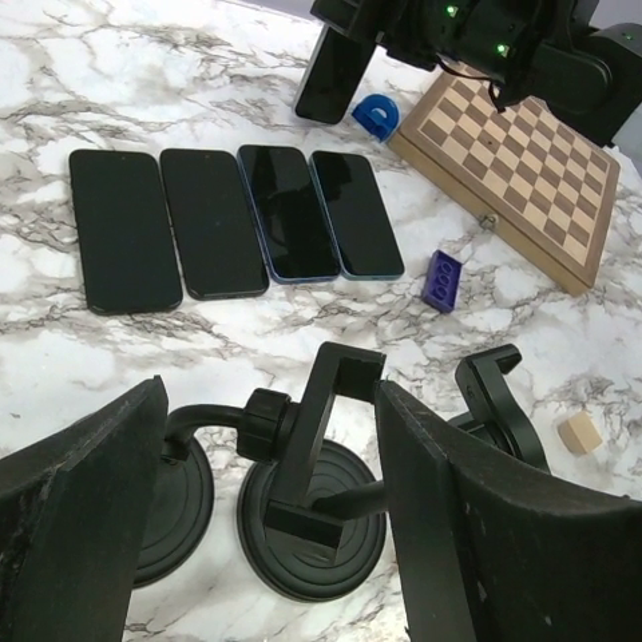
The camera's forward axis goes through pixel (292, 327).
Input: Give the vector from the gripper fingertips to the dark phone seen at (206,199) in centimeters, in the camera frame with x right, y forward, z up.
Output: (-6.8, 30.3, 12.9)
